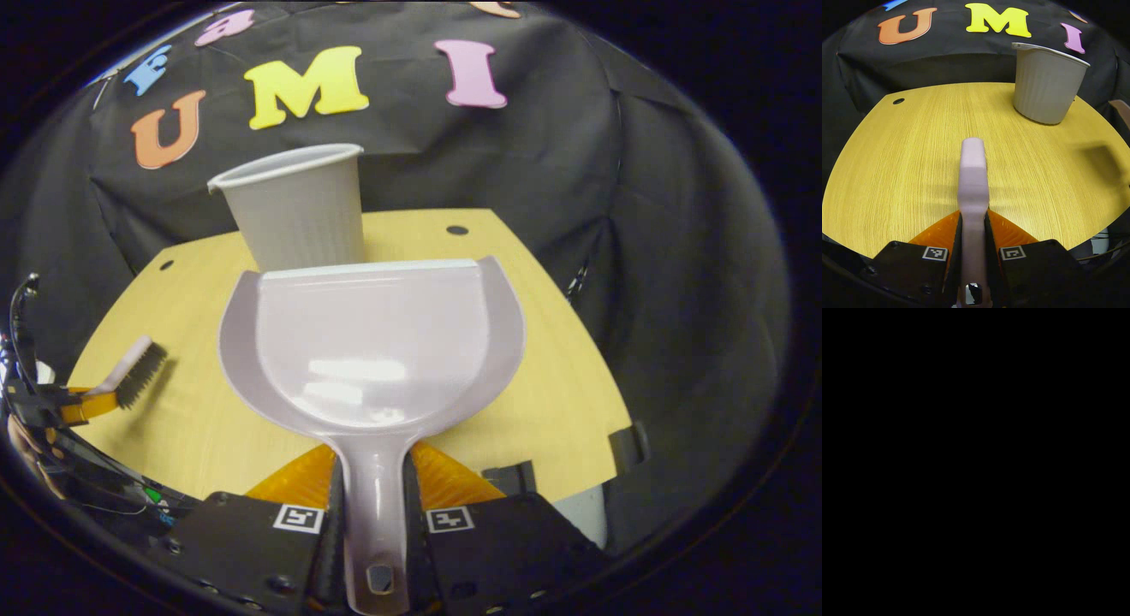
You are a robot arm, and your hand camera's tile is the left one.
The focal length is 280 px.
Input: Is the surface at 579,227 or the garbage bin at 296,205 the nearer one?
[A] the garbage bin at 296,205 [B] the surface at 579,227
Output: A
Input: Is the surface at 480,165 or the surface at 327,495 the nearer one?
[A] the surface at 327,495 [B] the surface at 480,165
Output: A
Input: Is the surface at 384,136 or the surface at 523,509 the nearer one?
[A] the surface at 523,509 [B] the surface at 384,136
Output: A
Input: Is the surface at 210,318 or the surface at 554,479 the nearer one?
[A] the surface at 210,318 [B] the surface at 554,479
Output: B
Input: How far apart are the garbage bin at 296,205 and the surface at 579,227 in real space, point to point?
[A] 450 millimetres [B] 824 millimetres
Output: B
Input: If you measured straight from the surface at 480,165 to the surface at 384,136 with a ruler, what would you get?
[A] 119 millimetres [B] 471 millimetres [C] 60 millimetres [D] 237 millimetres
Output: D
